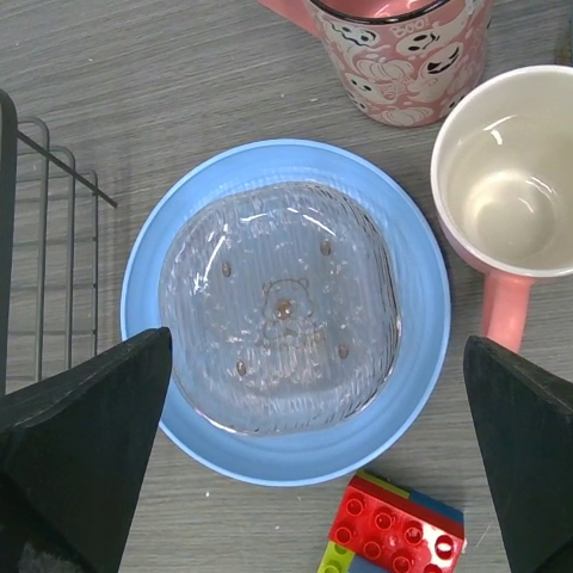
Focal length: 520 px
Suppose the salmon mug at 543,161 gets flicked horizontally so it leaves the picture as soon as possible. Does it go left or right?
right
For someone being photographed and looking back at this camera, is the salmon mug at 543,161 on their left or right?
left
